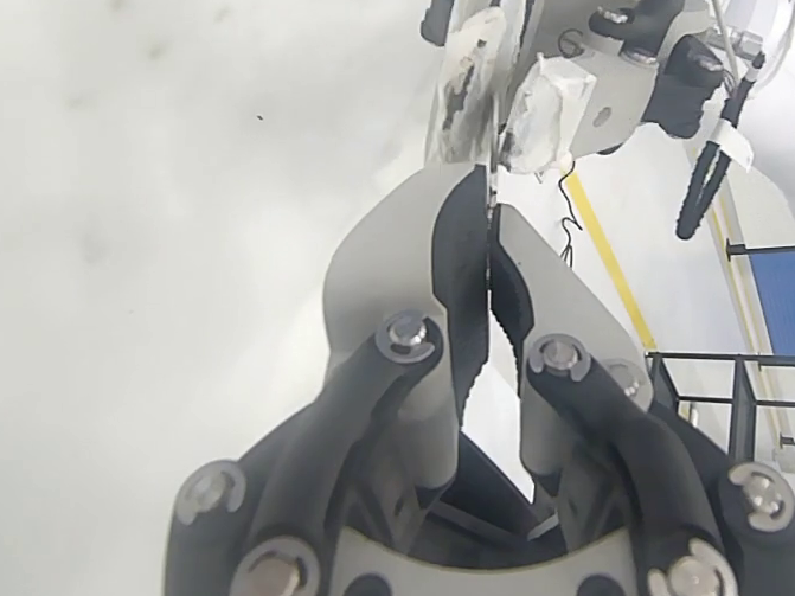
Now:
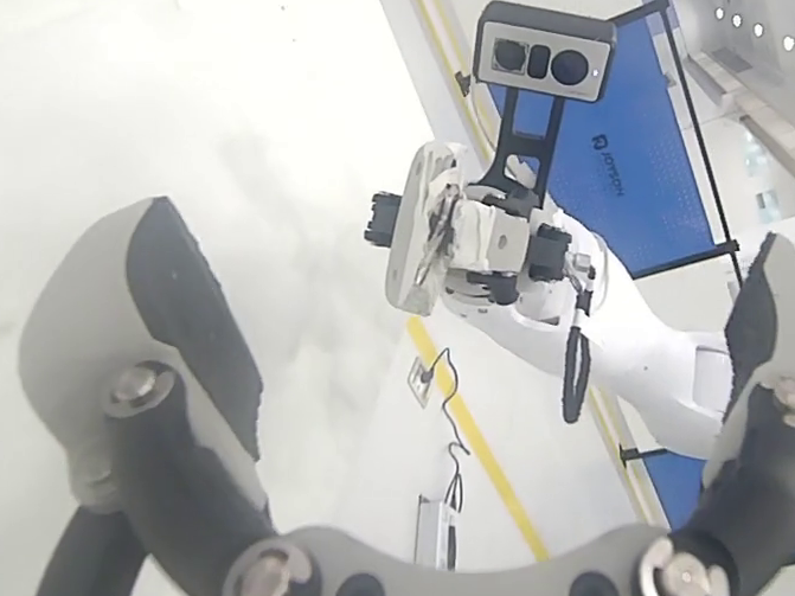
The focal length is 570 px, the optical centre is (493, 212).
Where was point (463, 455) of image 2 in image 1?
[576, 230]
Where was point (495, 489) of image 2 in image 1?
[603, 265]
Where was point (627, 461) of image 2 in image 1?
[732, 255]
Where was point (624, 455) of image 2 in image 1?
[730, 249]
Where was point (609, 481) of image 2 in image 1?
[712, 273]
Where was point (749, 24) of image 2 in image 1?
out of view
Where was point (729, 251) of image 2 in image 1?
out of view
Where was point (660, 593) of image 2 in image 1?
on the gripper
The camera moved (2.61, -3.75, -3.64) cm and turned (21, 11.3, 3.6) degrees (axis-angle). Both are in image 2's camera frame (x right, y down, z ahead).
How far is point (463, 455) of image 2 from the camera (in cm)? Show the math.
In image 1: (576, 230)
Lens distortion: small
With the camera's turn undone = (576, 230) rotated by (-21, -11.3, -3.6) degrees = (472, 449)
Parallax in x = 472 - 463 = 9 px, too small to triangulate
Depth by eye ≈ 187.9 cm
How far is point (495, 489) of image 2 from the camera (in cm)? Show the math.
In image 1: (603, 265)
Lens distortion: small
With the camera's turn undone = (603, 265) rotated by (-21, -11.3, -3.6) degrees = (504, 486)
Parallax in x = 504 - 495 = 9 px, too small to triangulate
Depth by eye ≈ 201.4 cm
